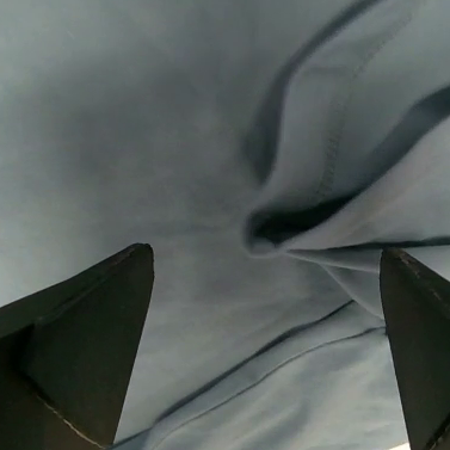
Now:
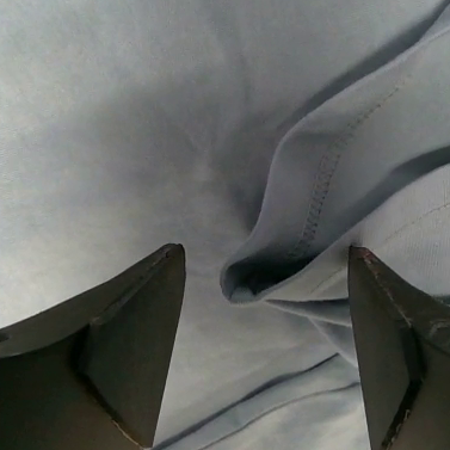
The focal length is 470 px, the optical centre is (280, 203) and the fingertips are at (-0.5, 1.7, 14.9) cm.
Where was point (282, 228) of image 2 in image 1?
[298, 174]
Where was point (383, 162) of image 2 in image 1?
[400, 100]
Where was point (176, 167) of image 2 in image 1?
[177, 116]
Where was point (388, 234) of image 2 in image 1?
[410, 178]
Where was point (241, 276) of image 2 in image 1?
[257, 226]
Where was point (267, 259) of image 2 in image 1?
[286, 205]
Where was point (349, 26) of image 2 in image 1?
out of view
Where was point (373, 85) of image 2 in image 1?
[385, 13]
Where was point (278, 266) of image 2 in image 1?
[297, 213]
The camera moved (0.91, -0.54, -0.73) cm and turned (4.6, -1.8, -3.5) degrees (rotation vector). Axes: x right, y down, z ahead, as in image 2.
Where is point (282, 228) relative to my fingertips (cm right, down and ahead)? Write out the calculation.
In image 1: (298, 174)
Lens distortion: small
Without the rotation = (298, 174) rotated by (-4.6, 1.8, 3.5) degrees = (313, 213)
Disparity in x = 313 - 282 = 31 px
Pixels from centre = 313 - 280 = 33 px
Depth = (focal length * move right - pixels from centre * move ahead) / disparity = (470 * 0.91 - 33 * (-0.73)) / 31 = (427.7 - (-24.09)) / 31 = 451.79 / 31 = 14.6 cm
Right of the camera = (x - centre x) * depth / focal length = (282 - 280) * 14.6 / 470 = 0.1 cm
Down from the camera = (y - centre y) * depth / focal length = (228 - 203) * 14.6 / 470 = 0.8 cm
From the fingertips = (right, down, depth) - fingertips = (0.1, 0.8, 14.6) - (-0.5, 1.7, 14.9) = (0.6, -0.9, -0.3) cm
Between the fingers? yes
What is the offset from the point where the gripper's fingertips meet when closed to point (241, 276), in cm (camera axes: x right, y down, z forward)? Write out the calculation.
In image 1: (257, 226)
Lens distortion: small
Without the rotation = (257, 226) rotated by (-4.6, 1.8, 3.5) degrees = (269, 263)
Disparity in x = 269 - 241 = 28 px
Pixels from centre = 269 - 280 = -11 px
Depth = (focal length * move right - pixels from centre * move ahead) / disparity = (470 * 0.91 - (-11) * (-0.73)) / 28 = (427.7 - 8.03) / 28 = 419.67 / 28 = 15.0 cm
Right of the camera = (x - centre x) * depth / focal length = (241 - 280) * 15.0 / 470 = -1.2 cm
Down from the camera = (y - centre y) * depth / focal length = (276 - 203) * 15.0 / 470 = 2.3 cm
From the fingertips = (right, down, depth) - fingertips = (-1.2, 2.3, 15.0) - (-0.5, 1.7, 14.9) = (-0.7, 0.6, 0.1) cm
Between the fingers? yes
